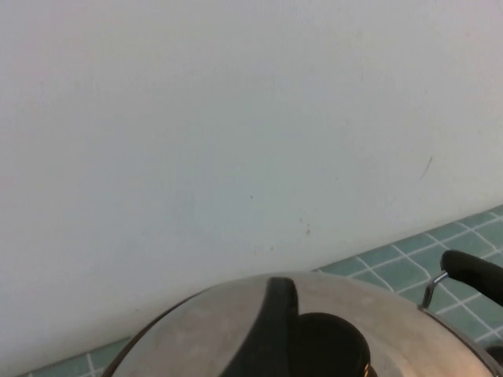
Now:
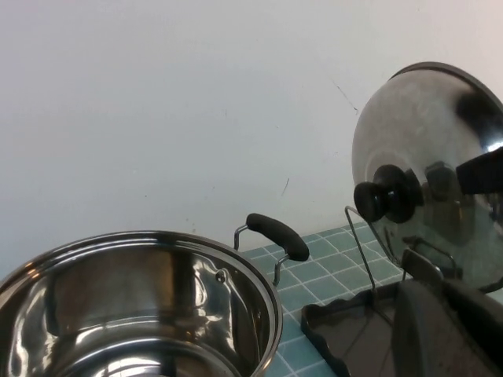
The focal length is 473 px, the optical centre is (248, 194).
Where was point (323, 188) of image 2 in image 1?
[473, 165]
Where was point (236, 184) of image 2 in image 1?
[365, 172]
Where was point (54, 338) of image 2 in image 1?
out of view
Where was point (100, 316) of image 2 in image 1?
out of view
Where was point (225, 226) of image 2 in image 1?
[348, 224]
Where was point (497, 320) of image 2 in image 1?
on the gripper
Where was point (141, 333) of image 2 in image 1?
out of view
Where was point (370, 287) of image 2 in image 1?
out of view
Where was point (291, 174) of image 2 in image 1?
[435, 152]
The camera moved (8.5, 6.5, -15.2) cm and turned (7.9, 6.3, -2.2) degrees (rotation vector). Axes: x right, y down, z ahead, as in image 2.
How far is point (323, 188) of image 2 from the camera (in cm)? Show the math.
Same point in image 1: (473, 165)
Lens distortion: small
Corrected for the turn = (473, 165) rotated by (-7.9, -6.3, 2.2) degrees = (412, 238)
Disparity in x = 412 - 323 = 89 px
Pixels from centre = 412 - 248 = 164 px
Depth = (focal length × move right - pixels from centre × move ahead) / disparity = (473 × 8.5 - 164 × (-15.2)) / 89 = (4020.5 - (-2492.8)) / 89 = 6513.3 / 89 = 73.2 cm
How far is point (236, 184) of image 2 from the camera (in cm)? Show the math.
Same point in image 1: (365, 172)
Lens distortion: small
Corrected for the turn = (365, 172) rotated by (-7.9, -6.3, 2.2) degrees = (311, 241)
Disparity in x = 311 - 236 = 75 px
Pixels from centre = 311 - 248 = 63 px
Depth = (focal length × move right - pixels from centre × move ahead) / disparity = (473 × 8.5 - 63 × (-15.2)) / 75 = (4020.5 - (-957.6)) / 75 = 4978.1 / 75 = 66.4 cm
